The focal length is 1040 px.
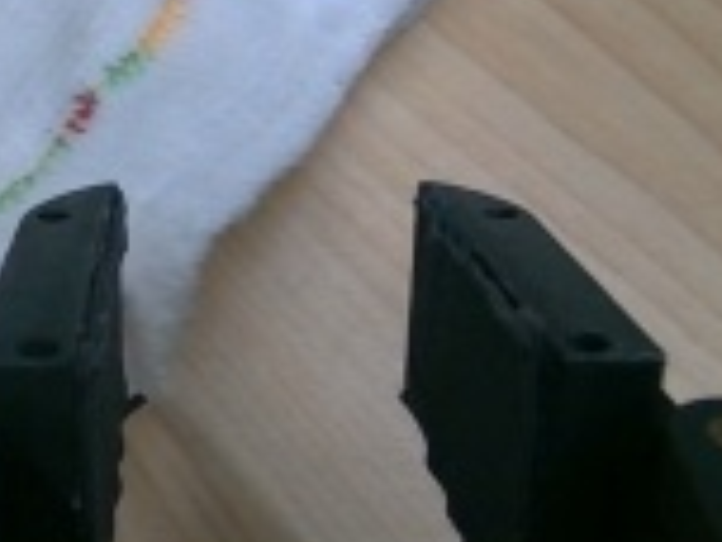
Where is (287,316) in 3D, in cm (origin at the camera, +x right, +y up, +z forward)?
(-1.1, -0.6, 14.5)

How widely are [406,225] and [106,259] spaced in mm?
75

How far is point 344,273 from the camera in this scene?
15.0 centimetres

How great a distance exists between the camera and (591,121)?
0.563 ft

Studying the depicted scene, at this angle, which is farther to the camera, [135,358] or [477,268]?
[135,358]

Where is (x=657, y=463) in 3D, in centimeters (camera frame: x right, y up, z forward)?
(1.9, -1.3, 7.4)

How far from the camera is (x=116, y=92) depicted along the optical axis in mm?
139

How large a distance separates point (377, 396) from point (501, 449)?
0.064 metres

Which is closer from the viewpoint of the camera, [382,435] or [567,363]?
[567,363]

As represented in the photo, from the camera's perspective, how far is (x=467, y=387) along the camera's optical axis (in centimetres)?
8.6

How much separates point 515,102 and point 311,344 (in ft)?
0.179

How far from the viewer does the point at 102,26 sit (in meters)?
0.147

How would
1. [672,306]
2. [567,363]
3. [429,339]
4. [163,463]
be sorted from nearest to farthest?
1. [567,363]
2. [429,339]
3. [163,463]
4. [672,306]

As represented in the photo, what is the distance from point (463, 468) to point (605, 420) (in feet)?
0.054

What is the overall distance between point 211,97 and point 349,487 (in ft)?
0.186

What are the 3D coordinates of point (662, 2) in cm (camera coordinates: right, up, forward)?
(5.1, 4.7, 18.6)

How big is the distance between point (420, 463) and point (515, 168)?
0.162 feet

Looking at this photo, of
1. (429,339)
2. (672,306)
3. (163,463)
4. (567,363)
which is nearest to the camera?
(567,363)

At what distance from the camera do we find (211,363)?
139 mm

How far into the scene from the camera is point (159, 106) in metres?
0.141

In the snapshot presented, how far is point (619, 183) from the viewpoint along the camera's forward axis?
0.168 meters

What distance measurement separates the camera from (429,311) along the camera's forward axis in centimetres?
9.4

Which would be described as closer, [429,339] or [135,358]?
[429,339]
